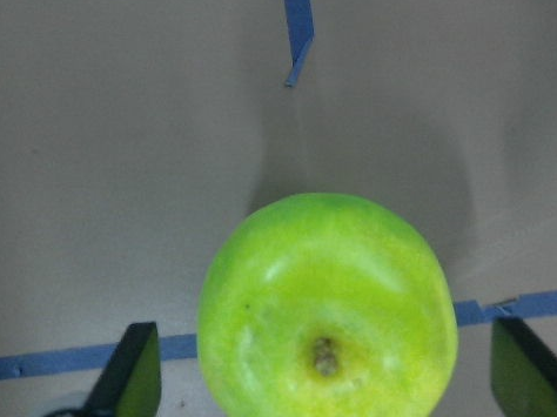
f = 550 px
### wrist camera vertical offset from the gripper axis to the lime green apple
Give it in millimetres.
up 6 mm

### What is the distance between the camera and the lime green apple? Give it in millimetres.
155 mm

